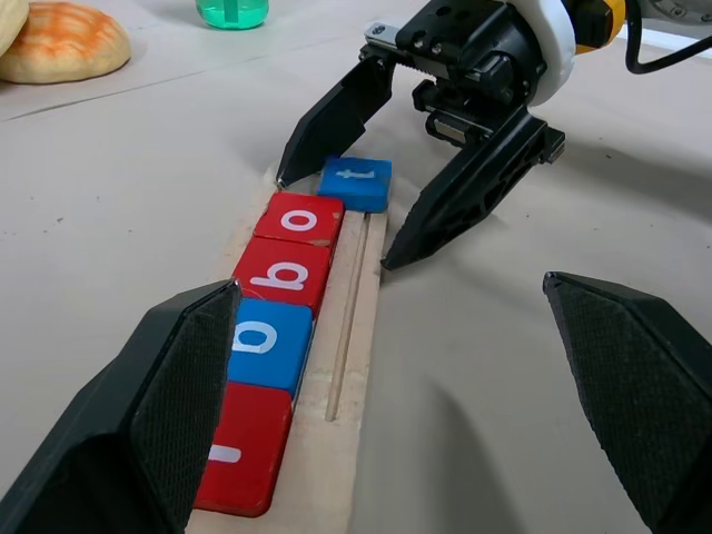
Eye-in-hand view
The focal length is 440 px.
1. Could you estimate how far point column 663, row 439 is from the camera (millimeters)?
64 millimeters
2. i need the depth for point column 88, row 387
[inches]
2.4 inches
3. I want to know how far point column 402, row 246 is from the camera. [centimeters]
16.8 centimeters
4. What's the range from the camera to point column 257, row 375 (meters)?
0.128 meters
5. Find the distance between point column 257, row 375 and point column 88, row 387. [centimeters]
6.8 centimeters
